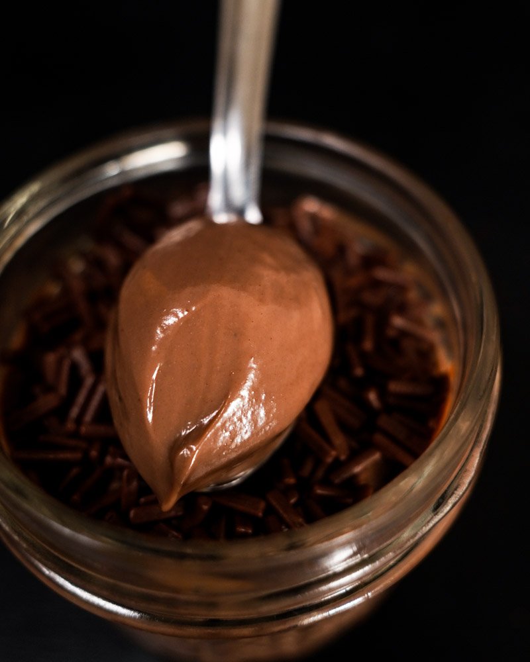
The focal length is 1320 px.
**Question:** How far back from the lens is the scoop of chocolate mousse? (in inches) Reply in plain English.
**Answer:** The scoop of chocolate mousse has a depth from the camera of 7.8 in.

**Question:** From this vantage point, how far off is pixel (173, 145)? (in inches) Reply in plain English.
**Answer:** Relative to the camera, pixel (173, 145) sits at a depth of 10.1 in.

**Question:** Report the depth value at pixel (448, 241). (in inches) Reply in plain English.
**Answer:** Pixel (448, 241) appears at a camera distance of 8.9 in.

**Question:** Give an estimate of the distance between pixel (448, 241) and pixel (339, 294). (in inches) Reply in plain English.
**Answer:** Pixel (448, 241) and pixel (339, 294) sit about 0.8 in from each other.

